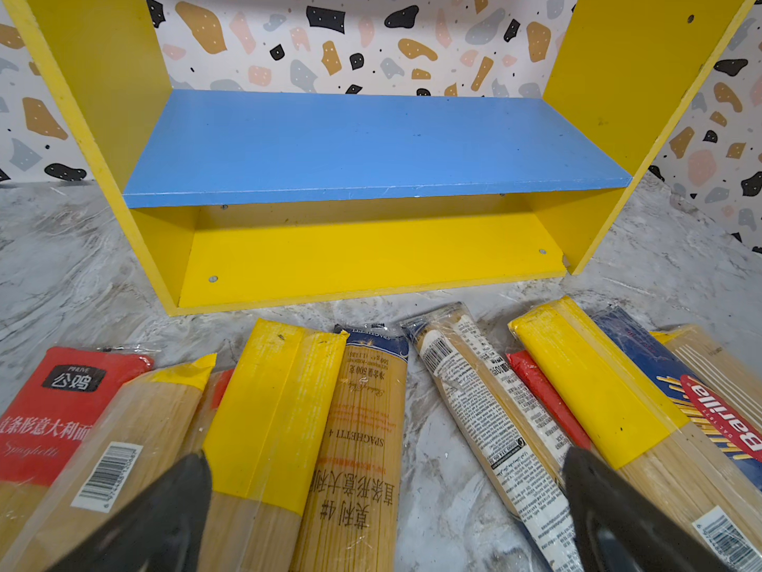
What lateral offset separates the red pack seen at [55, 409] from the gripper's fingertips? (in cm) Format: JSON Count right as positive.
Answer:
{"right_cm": -26}
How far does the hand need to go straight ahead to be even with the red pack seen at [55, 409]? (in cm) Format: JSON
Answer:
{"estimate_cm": 14}
